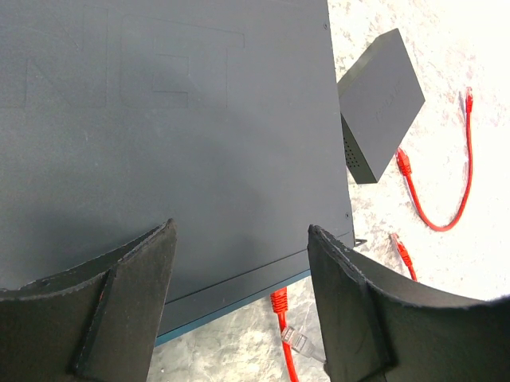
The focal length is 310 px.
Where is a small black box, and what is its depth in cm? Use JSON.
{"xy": [381, 99], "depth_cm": 33.0}
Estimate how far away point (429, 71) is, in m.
0.46
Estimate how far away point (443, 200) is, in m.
0.48
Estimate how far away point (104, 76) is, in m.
0.15
